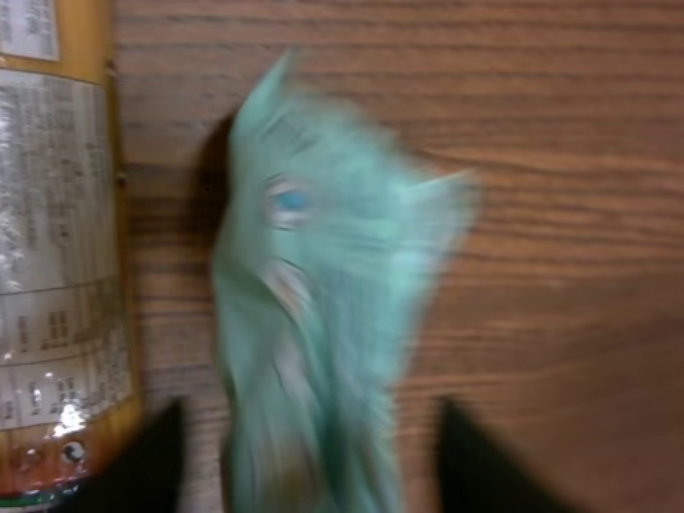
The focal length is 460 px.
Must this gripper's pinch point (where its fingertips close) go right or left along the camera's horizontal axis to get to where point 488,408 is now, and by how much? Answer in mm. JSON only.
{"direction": "right", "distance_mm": 71}

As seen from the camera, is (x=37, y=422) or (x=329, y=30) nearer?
(x=37, y=422)

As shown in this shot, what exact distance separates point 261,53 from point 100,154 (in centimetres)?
6.1

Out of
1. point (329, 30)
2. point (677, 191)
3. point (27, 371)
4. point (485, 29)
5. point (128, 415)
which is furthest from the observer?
point (677, 191)

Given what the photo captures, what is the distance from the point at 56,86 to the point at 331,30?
8.8 centimetres

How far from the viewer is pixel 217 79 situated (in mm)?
142

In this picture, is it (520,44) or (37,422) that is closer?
(37,422)

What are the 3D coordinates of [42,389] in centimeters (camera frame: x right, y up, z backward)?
(-7.2, -3.2, -10.5)

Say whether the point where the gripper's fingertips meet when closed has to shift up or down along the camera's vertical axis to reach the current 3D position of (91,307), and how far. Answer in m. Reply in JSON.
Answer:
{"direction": "up", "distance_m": 0.021}

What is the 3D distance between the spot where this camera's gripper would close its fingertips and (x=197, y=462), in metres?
0.085

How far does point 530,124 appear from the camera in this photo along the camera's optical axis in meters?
0.188

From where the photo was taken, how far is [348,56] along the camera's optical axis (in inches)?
6.16

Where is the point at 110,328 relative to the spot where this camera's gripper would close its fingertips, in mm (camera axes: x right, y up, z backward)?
(-53, 15, -23)

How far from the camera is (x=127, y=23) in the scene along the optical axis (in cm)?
13.0

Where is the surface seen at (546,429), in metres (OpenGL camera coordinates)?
(0.093, -0.079, -0.218)

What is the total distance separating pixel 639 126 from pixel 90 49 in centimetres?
21.5

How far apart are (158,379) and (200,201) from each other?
0.199ft

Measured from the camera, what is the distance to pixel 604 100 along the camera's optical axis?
0.200 meters

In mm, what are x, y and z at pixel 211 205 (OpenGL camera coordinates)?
(-42, 16, -147)

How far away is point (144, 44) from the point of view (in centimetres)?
13.3

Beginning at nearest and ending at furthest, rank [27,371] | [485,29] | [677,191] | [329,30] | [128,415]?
[27,371] < [128,415] < [329,30] < [485,29] < [677,191]

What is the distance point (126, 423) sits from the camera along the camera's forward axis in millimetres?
122

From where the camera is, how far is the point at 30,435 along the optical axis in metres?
0.105

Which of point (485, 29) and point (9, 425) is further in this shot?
point (485, 29)

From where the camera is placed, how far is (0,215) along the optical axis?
3.73 inches

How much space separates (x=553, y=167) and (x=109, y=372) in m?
0.180

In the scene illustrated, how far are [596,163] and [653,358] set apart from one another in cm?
10.5
